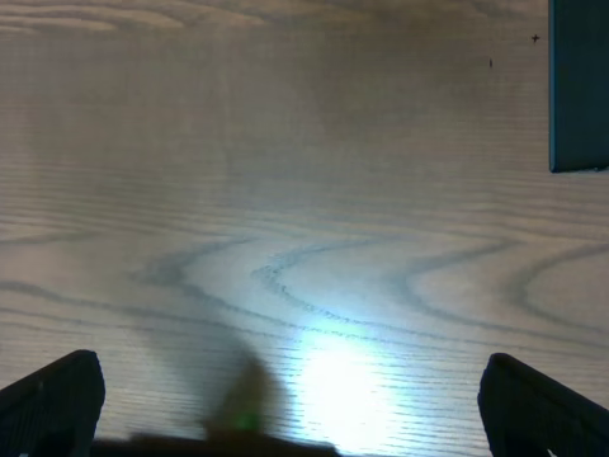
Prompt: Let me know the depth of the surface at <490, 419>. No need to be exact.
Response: 0.09 m.

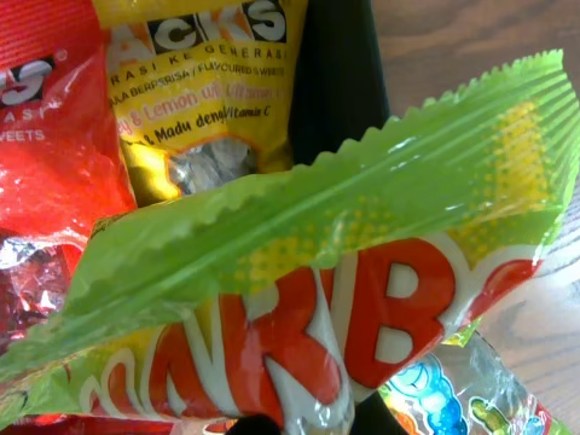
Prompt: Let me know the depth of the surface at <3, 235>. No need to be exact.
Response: 0.13 m.

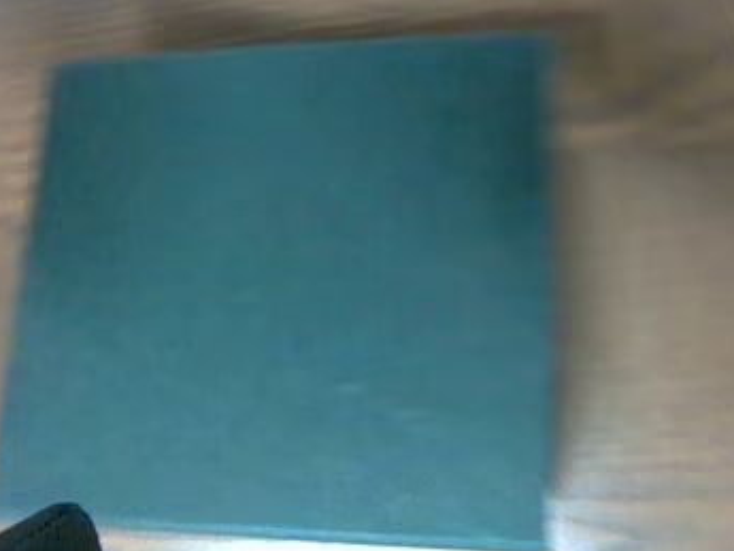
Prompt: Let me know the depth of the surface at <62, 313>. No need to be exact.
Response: 0.28 m.

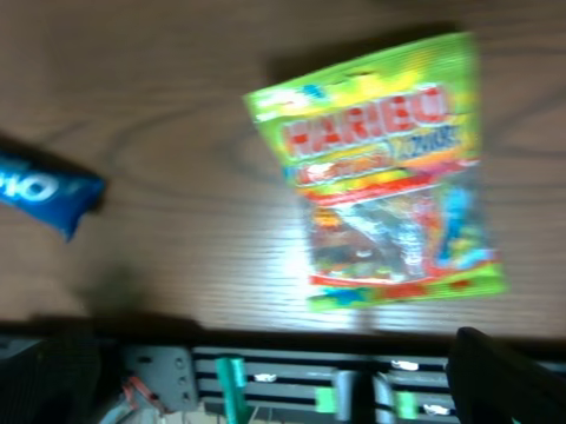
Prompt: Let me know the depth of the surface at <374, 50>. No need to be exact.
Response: 0.27 m.

